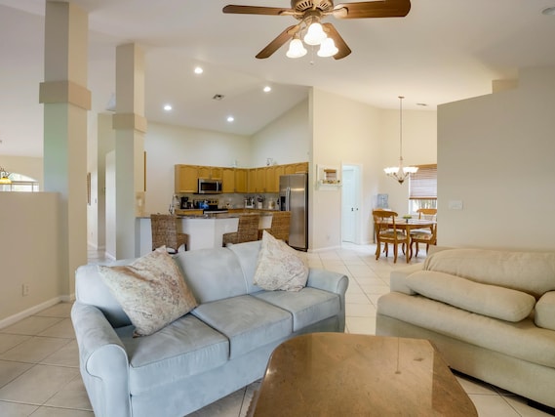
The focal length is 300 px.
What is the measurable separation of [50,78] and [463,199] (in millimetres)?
5377

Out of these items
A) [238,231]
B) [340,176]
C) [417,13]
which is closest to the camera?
[417,13]

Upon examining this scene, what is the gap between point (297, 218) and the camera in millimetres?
6920

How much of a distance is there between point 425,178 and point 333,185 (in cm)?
236

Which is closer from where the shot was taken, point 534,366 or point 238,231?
point 534,366

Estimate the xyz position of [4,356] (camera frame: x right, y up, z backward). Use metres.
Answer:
(-2.11, -1.15, -2.21)

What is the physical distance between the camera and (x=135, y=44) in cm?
441

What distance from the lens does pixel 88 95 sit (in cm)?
353

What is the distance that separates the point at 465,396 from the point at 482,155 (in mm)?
3736

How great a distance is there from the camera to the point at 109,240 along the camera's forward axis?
6.00 m

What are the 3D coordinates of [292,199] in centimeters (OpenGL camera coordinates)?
(33, 21, -704)

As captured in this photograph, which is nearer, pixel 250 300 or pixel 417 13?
pixel 250 300

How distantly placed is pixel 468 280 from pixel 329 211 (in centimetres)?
479

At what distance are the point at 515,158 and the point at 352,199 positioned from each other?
169 inches

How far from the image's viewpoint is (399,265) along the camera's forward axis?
5592 millimetres

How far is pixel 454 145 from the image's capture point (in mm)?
4233

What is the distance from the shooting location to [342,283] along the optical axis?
98.5 inches

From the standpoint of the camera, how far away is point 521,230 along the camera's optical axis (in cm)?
380

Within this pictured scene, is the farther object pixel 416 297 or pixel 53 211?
pixel 53 211

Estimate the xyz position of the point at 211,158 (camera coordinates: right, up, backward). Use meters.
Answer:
(-1.93, 1.44, -8.54)

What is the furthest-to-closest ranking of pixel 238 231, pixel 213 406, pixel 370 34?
1. pixel 238 231
2. pixel 370 34
3. pixel 213 406

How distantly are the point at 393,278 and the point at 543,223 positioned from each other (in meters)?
2.49

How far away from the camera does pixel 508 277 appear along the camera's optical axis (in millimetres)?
2229
